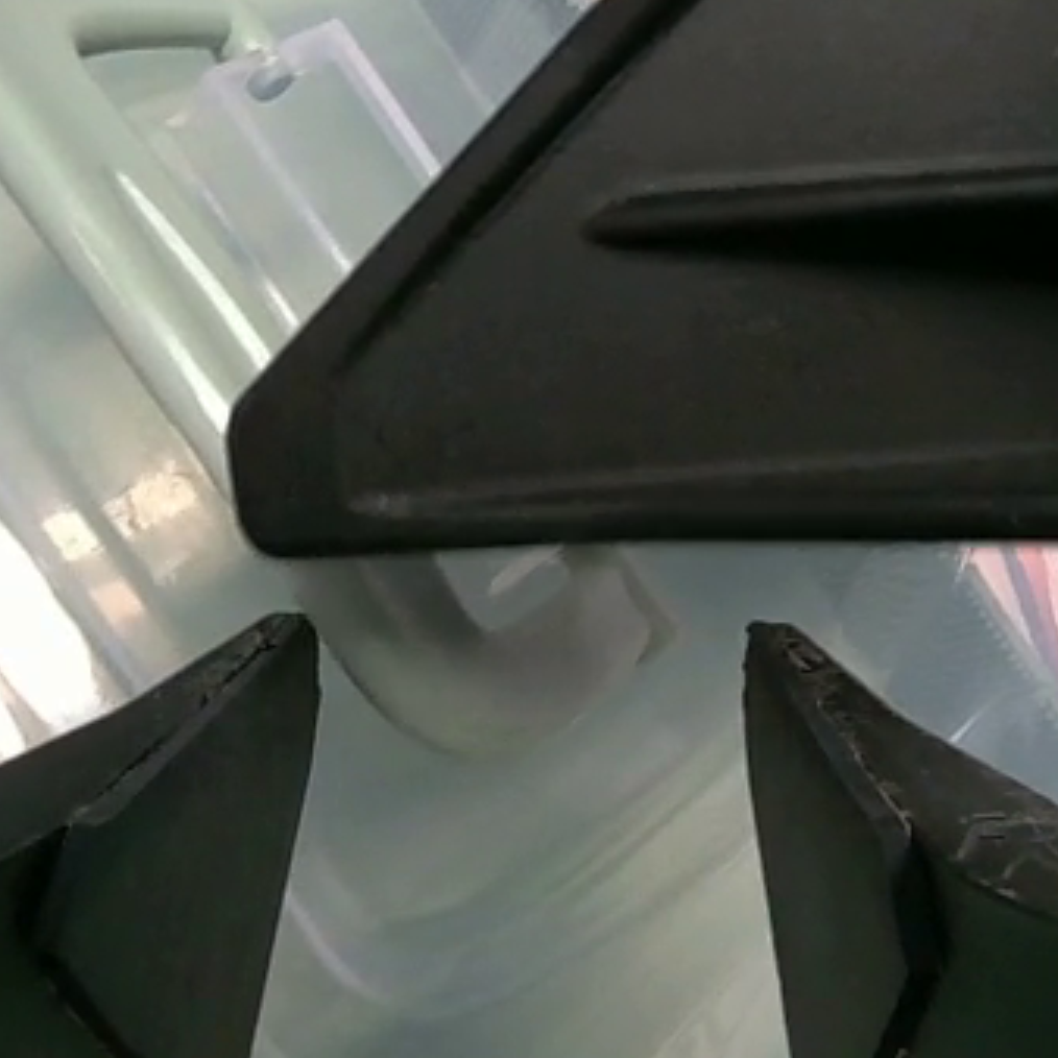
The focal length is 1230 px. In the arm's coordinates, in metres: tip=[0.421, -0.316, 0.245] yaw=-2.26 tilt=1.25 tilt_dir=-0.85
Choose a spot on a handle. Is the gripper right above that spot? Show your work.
Handle: at (17, 14)
Where the gripper would land: (524, 647)
Offset right in the picture ≈ -0.067 m
Offset up in the picture ≈ 0.068 m
Picture right, in the arm's axes = (cos(yaw), sin(yaw)) = (cos(-2.26), sin(-2.26)) = (-0.636, -0.772)
Picture up, in the arm's axes = (-sin(yaw), cos(yaw)) = (0.772, -0.636)
Move = offset right * picture right + offset up * picture up = -0.067 * (-0.636, -0.772) + 0.068 * (0.772, -0.636) = (0.095, 0.008) m
Target = tip + move = (0.421, -0.316) + (0.095, 0.008) = (0.516, -0.308) m
Distance to move = sqrt(0.095^2 + 0.008^2) = 0.095 m
Lined up (within 0.02 m)? 0.095 >= 0.02, so no
